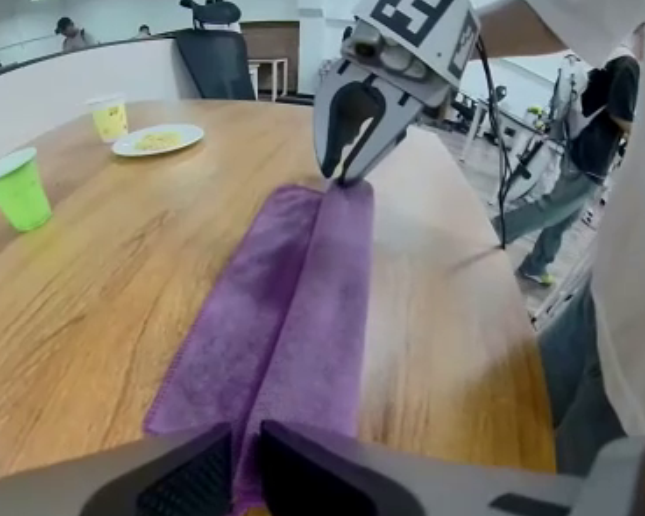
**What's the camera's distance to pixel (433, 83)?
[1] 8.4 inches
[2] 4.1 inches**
1

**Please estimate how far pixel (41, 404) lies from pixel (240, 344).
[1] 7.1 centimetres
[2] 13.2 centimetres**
2

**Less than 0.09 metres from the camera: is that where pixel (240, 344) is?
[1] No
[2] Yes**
1

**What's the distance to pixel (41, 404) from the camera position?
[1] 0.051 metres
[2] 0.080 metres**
2

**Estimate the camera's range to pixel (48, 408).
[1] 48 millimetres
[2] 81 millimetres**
2

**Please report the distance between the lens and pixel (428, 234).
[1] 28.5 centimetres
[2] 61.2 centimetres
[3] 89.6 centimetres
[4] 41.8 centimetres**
1

